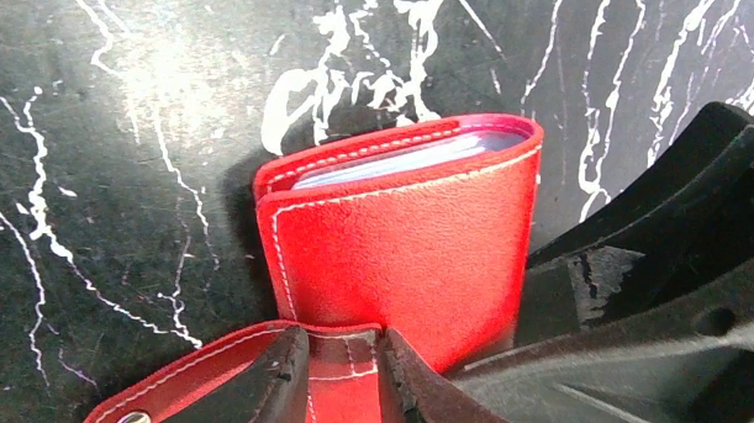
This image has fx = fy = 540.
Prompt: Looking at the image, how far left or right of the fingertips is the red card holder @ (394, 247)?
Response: right by 1.4 cm

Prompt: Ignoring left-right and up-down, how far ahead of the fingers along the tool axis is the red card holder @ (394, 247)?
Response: 0.8 cm

